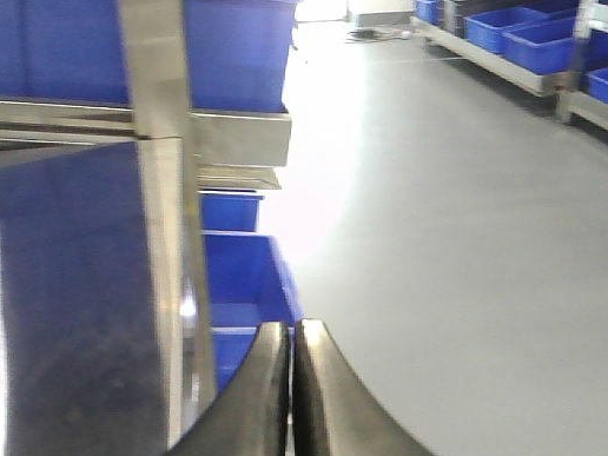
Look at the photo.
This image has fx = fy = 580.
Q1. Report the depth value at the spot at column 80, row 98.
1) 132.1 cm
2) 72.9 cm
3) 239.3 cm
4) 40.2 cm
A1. 2

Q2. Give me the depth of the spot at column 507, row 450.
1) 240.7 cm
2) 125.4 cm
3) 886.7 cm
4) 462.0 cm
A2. 2

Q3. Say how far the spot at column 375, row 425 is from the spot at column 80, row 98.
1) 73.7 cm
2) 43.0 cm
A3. 1

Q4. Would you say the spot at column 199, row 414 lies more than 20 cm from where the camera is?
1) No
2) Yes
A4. 2

